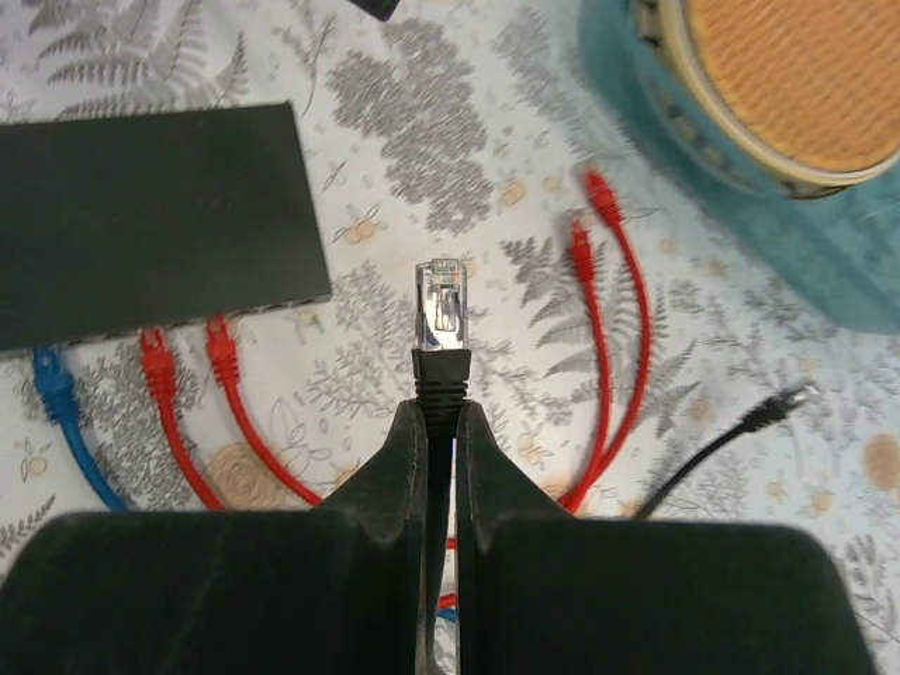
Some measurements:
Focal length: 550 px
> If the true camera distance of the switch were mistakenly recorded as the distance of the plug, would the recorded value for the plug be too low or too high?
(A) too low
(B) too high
(B) too high
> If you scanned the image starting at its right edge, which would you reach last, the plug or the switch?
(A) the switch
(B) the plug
(A) the switch
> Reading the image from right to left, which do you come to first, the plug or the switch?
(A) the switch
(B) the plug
(B) the plug
